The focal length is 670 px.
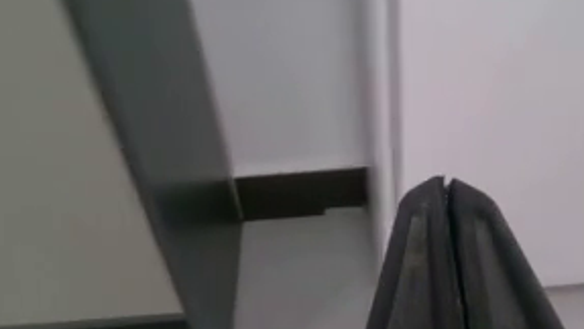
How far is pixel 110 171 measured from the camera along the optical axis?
0.57 m

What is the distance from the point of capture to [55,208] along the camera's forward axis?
1.955 ft

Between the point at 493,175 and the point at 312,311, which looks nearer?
the point at 493,175

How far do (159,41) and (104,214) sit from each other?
176 millimetres

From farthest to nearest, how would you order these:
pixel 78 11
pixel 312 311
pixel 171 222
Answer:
pixel 312 311
pixel 171 222
pixel 78 11

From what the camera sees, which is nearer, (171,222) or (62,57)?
(62,57)

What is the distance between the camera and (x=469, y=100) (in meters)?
0.53

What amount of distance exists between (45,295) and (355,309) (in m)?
0.39

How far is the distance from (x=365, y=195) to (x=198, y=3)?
36.5 centimetres

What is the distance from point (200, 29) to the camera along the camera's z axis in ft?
2.77

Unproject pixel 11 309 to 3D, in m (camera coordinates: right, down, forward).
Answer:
(-0.273, 0.145, 0.685)

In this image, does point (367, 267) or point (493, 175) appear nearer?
point (493, 175)

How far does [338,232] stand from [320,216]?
4.6cm

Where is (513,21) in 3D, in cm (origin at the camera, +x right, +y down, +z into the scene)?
(16.4, -10.6, 48.1)

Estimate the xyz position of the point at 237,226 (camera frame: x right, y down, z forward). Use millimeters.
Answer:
(-75, 91, 970)

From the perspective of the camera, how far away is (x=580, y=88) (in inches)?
20.45

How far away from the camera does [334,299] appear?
89.8cm

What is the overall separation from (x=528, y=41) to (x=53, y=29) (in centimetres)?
33.7

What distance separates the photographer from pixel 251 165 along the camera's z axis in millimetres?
974

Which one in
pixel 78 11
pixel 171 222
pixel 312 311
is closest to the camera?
pixel 78 11

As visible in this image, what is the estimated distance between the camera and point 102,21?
1.682 feet

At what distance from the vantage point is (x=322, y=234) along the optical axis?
0.98m

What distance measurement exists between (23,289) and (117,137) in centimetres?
21.8
